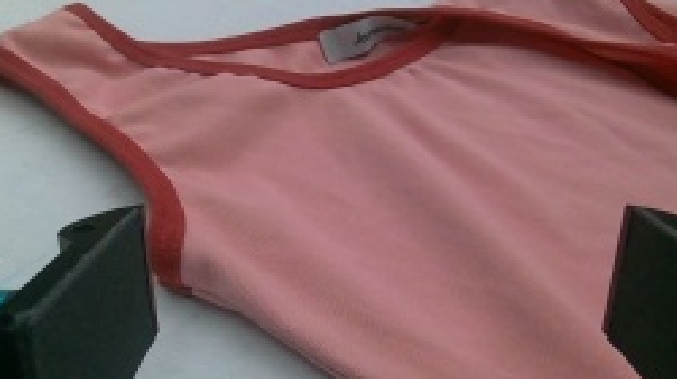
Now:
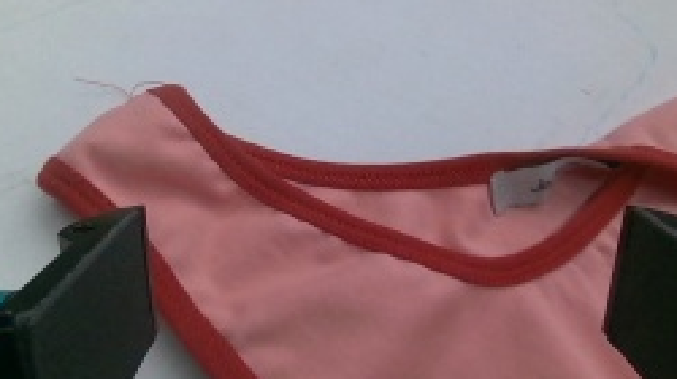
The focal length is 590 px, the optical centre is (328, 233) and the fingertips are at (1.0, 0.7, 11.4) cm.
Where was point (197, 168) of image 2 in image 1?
[92, 44]
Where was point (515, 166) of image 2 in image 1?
[336, 25]
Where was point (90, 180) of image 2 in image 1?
[15, 53]
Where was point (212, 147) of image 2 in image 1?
[105, 34]
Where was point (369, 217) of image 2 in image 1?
[221, 61]
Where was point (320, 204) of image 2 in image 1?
[186, 59]
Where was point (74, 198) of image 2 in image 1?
[4, 65]
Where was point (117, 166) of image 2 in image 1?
[34, 44]
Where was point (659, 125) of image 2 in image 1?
out of view
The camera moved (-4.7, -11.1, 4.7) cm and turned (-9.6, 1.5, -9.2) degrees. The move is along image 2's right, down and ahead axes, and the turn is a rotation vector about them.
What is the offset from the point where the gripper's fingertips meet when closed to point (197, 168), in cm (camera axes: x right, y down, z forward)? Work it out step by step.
Match in image 1: (92, 44)
Lens distortion: small
Corrected for the turn = (92, 44) rotated by (9.6, -1.5, 9.2) degrees = (99, -116)
Shift in y = -116 - 168 = -284 px
Pixels from centre = -116 - 233 = -349 px
Depth = (focal length * move down - pixels from centre * move ahead) / shift = (590 * (-11.1) - (-349) * 4.7) / (-284) = (-6549 - (-1640.3)) / (-284) = -4908.7 / (-284) = 17.3 cm
Right of the camera = (x - centre x) * depth / focal length = (197 - 328) * 17.3 / 590 = -3.8 cm
Down from the camera = (y - centre y) * depth / focal length = (168 - 233) * 17.3 / 590 = -1.9 cm
Offset = (right, down, depth) - fingertips = (-3.8, -1.9, 17.3) - (1.0, 0.7, 11.4) = (-4.8, -2.6, 5.9) cm
Is that point where the fingertips would close? no
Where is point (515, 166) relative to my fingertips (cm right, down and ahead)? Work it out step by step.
Match in image 1: (336, 25)
Lens distortion: small
Corrected for the turn = (336, 25) rotated by (9.6, -1.5, 9.2) degrees = (365, -91)
Shift in y = -91 - 166 = -257 px
Pixels from centre = -91 - 233 = -324 px
Depth = (focal length * move down - pixels from centre * move ahead) / shift = (590 * (-11.1) - (-324) * 4.7) / (-257) = (-6549 - (-1522.8)) / (-257) = -5026.2 / (-257) = 19.6 cm
Right of the camera = (x - centre x) * depth / focal length = (515 - 328) * 19.6 / 590 = 6.2 cm
Down from the camera = (y - centre y) * depth / focal length = (166 - 233) * 19.6 / 590 = -2.2 cm
Offset = (right, down, depth) - fingertips = (6.2, -2.2, 19.6) - (1.0, 0.7, 11.4) = (5.2, -2.9, 8.2) cm
Is that point where the fingertips would close? no
